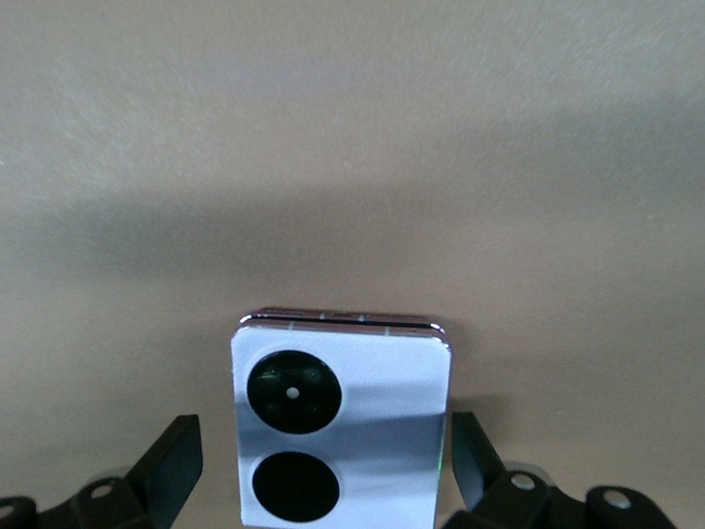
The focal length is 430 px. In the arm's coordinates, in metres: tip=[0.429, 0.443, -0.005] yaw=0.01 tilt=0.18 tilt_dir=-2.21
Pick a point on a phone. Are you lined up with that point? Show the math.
Phone: at (339, 431)
Spot straight below the gripper: (327, 421)
Offset right in the picture ≈ 0.008 m
Offset up in the picture ≈ 0.009 m (as if seen from straight overhead; perspective puts the point's pixel below the landing spot)
Picture right, in the arm's axes = (cos(yaw), sin(yaw)) = (cos(0.01), sin(0.01)) = (1.000, 0.010)
Picture up, in the arm's axes = (-sin(yaw), cos(yaw)) = (-0.010, 1.000)
Move = offset right · picture right + offset up · picture up = 0.008 · (1.000, 0.010) + 0.009 · (-0.010, 1.000) = (0.008, 0.009) m
Target = tip + move = (0.429, 0.443) + (0.008, 0.009) = (0.437, 0.452) m
Distance to move = √(0.008² + 0.009²) = 0.012 m
Lined up (within 0.02 m)? 0.012 < 0.02, so yes
